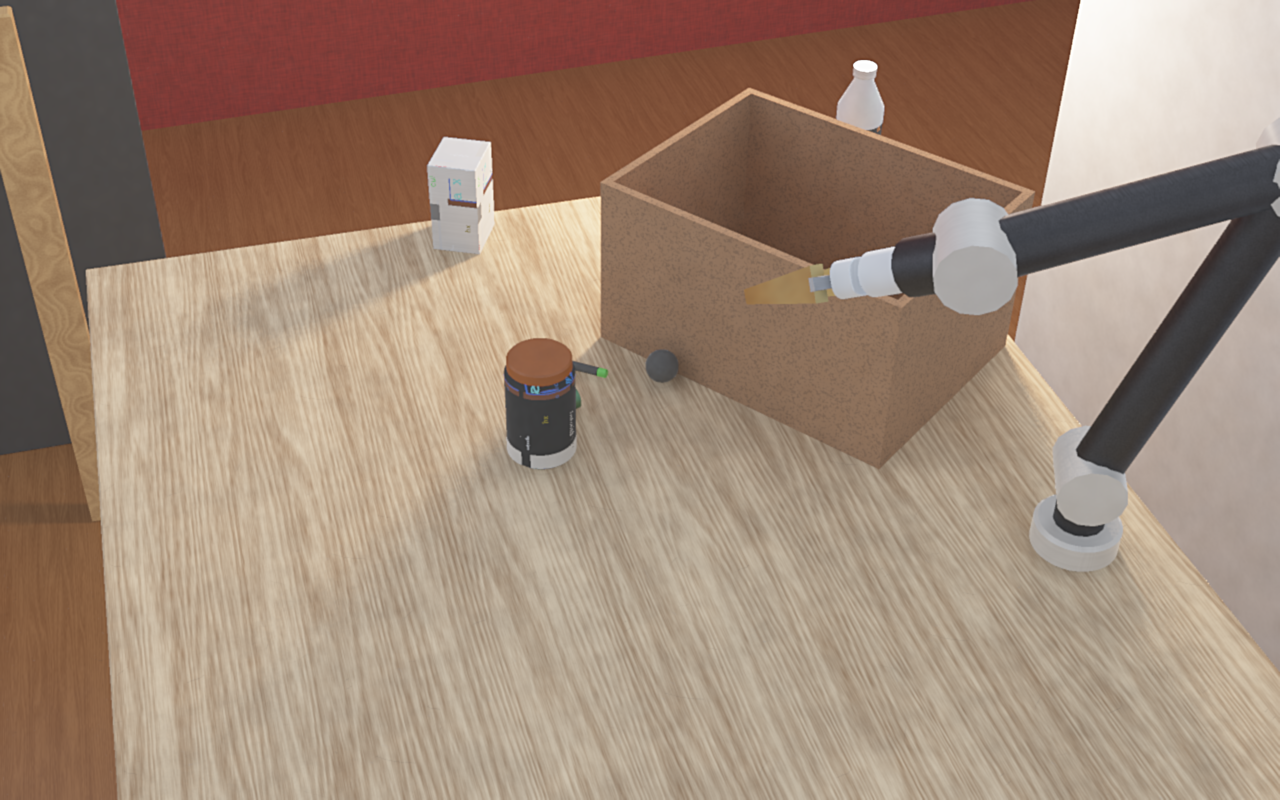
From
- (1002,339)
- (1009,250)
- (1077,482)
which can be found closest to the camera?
(1009,250)

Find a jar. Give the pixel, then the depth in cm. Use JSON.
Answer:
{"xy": [540, 403], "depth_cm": 174.6}

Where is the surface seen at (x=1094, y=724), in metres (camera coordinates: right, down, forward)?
(0.429, 0.306, 1.535)

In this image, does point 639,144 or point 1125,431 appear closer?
point 1125,431

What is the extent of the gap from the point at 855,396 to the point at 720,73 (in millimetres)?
2900

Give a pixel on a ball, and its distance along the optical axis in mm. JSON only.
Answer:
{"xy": [662, 366], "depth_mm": 1912}

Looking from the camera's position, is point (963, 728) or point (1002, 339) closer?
point (963, 728)

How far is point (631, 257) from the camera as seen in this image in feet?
6.244

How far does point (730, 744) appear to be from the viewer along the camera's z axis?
1.510 m

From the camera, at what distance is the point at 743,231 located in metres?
2.175

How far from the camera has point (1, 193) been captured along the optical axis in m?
2.880

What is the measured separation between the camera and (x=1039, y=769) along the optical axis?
58.75 inches

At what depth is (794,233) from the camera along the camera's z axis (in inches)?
83.48

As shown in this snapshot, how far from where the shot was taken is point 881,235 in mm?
2031

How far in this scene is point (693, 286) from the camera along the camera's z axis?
1.862 metres

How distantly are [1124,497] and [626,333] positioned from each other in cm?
63.4

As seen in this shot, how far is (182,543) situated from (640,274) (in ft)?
1.967

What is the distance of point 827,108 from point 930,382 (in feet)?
8.747

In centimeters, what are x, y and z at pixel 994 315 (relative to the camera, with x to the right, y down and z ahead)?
(42.0, -10.0, 193.0)
